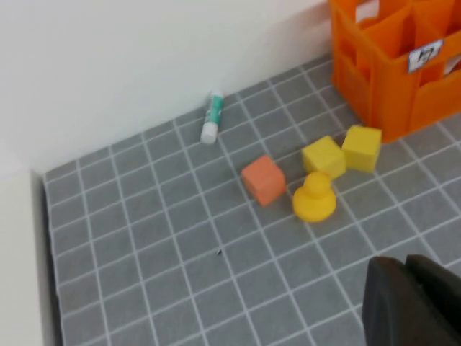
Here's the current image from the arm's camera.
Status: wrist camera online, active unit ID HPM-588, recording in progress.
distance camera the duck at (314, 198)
18.7 in
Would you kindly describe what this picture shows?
A grey tiled surface holds a few colourful blocks, a rounded yellow toy and a small white and green tube, with an orange bin at the upper right and part of a dark gripper at the lower right.
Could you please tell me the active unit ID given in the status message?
The active unit ID is HPM-588.
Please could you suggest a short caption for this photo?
Toys and blocks on grey tiles
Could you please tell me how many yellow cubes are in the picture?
There are two yellow cubes.
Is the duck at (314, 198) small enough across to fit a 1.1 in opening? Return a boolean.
false
